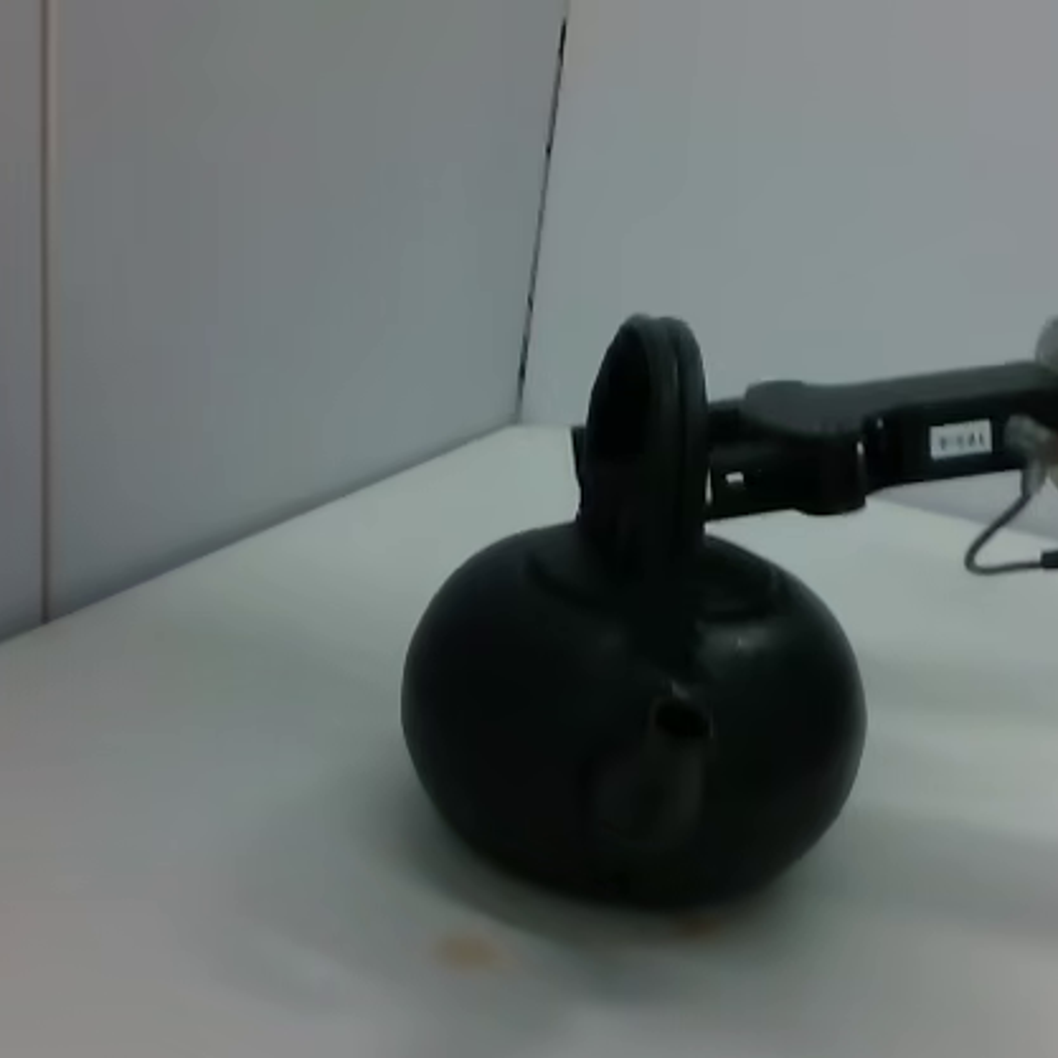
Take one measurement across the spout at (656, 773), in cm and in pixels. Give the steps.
True span ≈ 2.5 cm
Edges: (603, 764), (703, 782)
Apparent span = √((703 - 603)² + (782 - 764)²) = 102 px
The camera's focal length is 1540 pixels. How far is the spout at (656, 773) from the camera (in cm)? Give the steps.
Depth = focal length × true span / apparent span = 1540 × 2.5 / 102 = 37.7 cm
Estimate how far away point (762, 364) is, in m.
0.846
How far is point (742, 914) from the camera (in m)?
0.433
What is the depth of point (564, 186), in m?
0.863
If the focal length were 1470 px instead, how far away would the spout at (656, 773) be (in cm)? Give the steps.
Depth = focal length × true span / apparent span = 1470 × 2.5 / 102 = 36.0 cm
